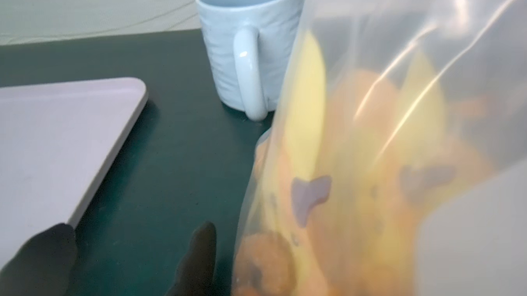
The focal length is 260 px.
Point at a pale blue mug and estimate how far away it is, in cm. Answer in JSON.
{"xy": [249, 43], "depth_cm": 20.3}
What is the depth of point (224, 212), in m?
0.191
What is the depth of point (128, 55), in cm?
36.7
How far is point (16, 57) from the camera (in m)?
0.382
